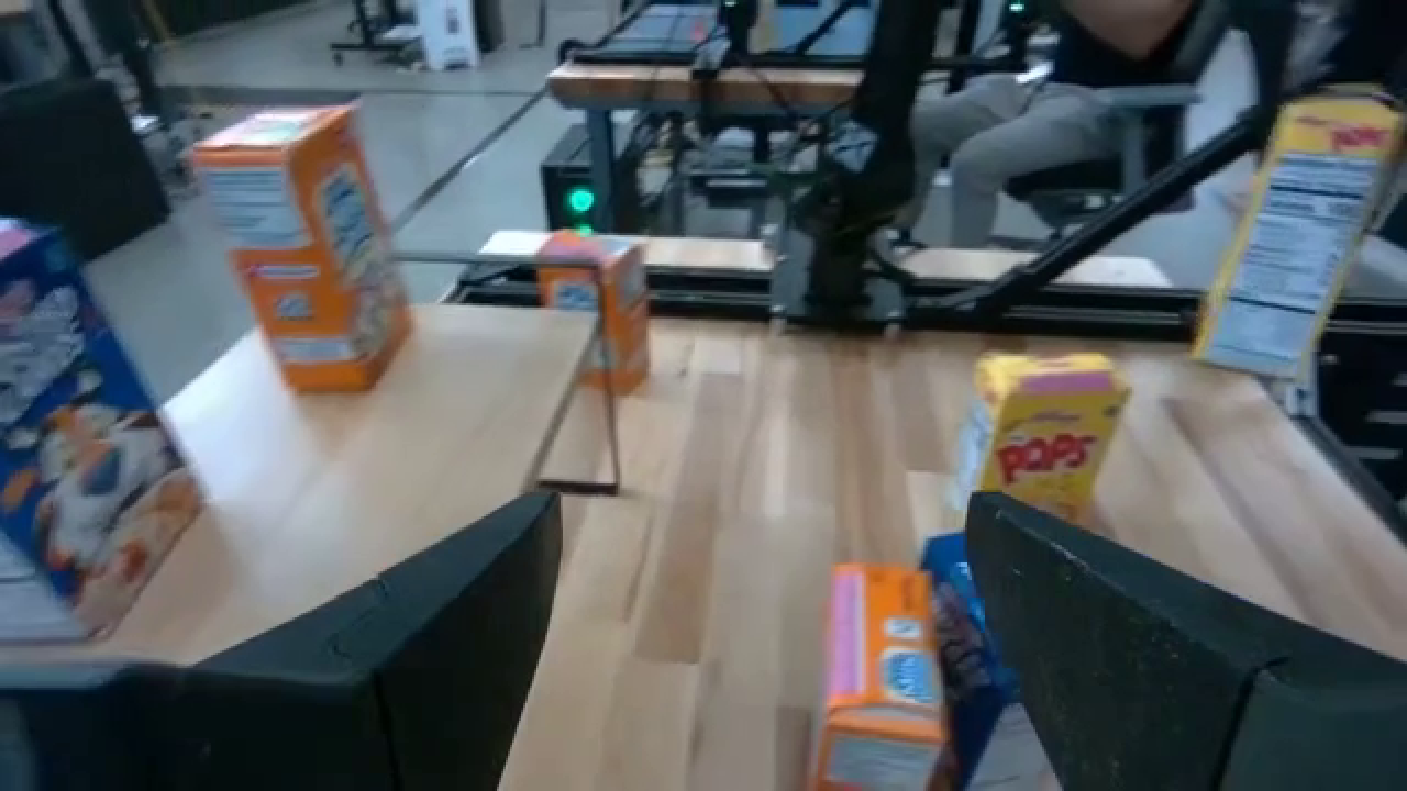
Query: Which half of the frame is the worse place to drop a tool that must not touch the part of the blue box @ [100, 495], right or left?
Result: left
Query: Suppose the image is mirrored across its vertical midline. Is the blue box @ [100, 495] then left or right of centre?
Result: right
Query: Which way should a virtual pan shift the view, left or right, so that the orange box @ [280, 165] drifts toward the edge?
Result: right
